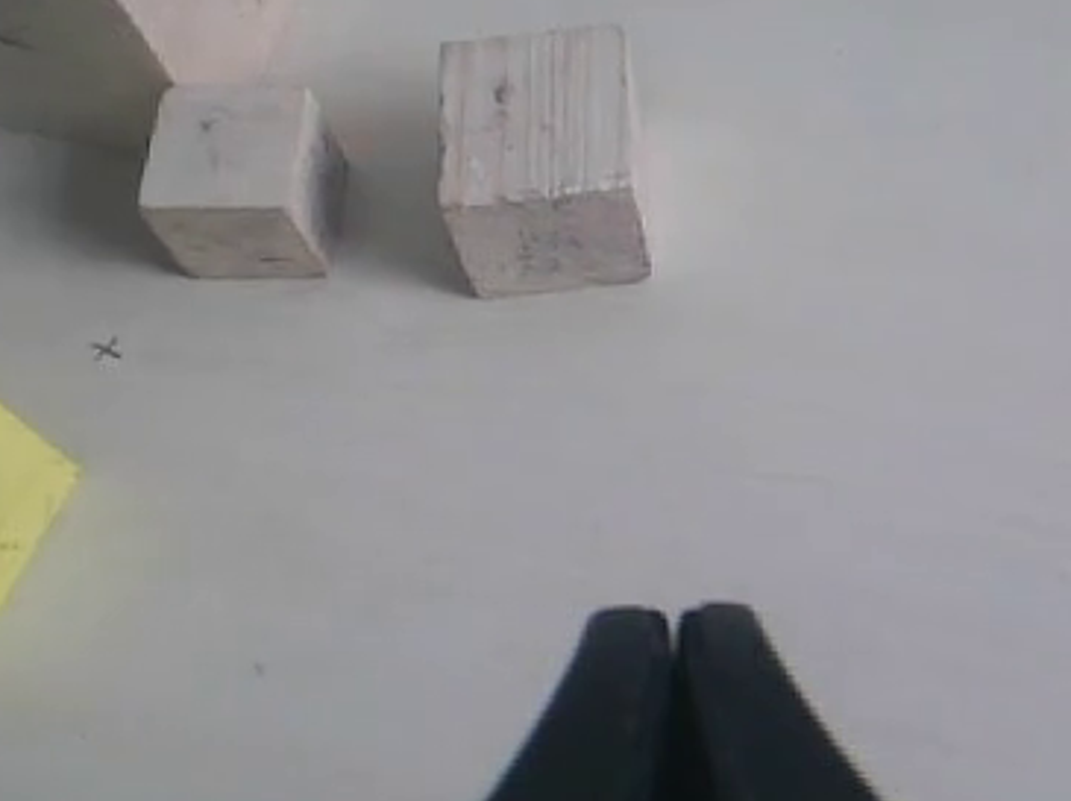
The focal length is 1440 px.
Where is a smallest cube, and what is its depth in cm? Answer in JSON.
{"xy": [239, 195], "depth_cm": 37.5}
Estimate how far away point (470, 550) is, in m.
0.365
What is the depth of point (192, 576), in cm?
37.1
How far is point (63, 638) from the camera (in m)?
0.367
